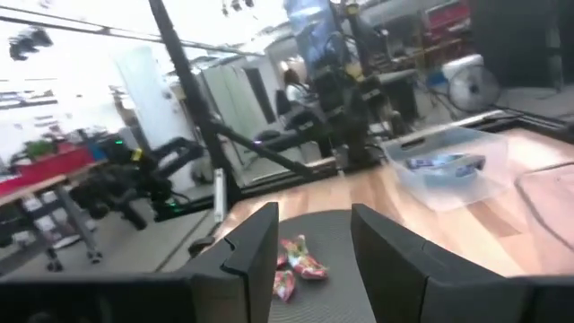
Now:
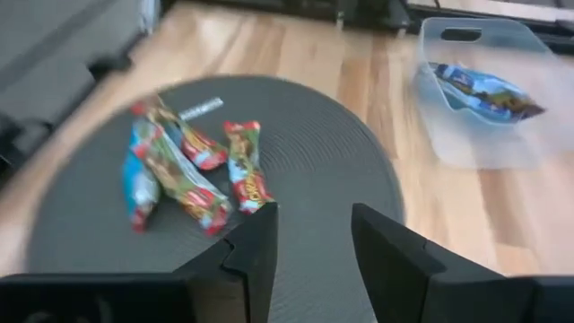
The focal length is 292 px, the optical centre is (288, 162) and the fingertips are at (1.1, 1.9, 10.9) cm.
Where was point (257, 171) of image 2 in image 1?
[308, 255]
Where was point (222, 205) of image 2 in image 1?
[290, 275]
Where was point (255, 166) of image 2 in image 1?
[306, 254]
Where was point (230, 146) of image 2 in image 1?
[287, 250]
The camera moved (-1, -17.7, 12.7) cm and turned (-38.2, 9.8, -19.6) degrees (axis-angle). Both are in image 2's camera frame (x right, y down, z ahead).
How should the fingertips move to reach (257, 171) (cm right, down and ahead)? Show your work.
Match in image 1: (308, 255)
Lens distortion: small
With the camera's turn undone = (308, 255) rotated by (38.2, -9.8, 19.6) degrees = (259, 48)
Shift in y = 48 - 171 = -123 px
Pixels from centre = 48 - 162 = -114 px
Depth = (focal length · move down - pixels from centre · move ahead) / shift = (292 · (-17.7) - (-114) · 12.7) / (-123) = (-5168.4 - (-1447.8)) / (-123) = -3720.6 / (-123) = 30.2 cm
Right of the camera = (x - centre x) · depth / focal length = (257 - 288) · 30.2 / 292 = -3.2 cm
Down from the camera = (y - centre y) · depth / focal length = (171 - 162) · 30.2 / 292 = 0.9 cm
Offset = (right, down, depth) - fingertips = (-3.2, 0.9, 30.2) - (1.1, 1.9, 10.9) = (-4.3, -1.0, 19.3) cm
Between the fingers? no
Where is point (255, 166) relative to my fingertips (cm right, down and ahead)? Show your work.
Match in image 1: (306, 254)
Lens distortion: small
With the camera's turn undone = (306, 254) rotated by (38.2, -9.8, 19.6) degrees = (257, 47)
Shift in y = 47 - 166 = -119 px
Pixels from centre = 47 - 162 = -115 px
Depth = (focal length · move down - pixels from centre · move ahead) / shift = (292 · (-17.7) - (-115) · 12.7) / (-119) = (-5168.4 - (-1460.5)) / (-119) = -3707.9 / (-119) = 31.2 cm
Right of the camera = (x - centre x) · depth / focal length = (255 - 288) · 31.2 / 292 = -3.5 cm
Down from the camera = (y - centre y) · depth / focal length = (166 - 162) · 31.2 / 292 = 0.4 cm
Offset = (right, down, depth) - fingertips = (-3.5, 0.4, 31.2) - (1.1, 1.9, 10.9) = (-4.6, -1.5, 20.3) cm
Between the fingers? no
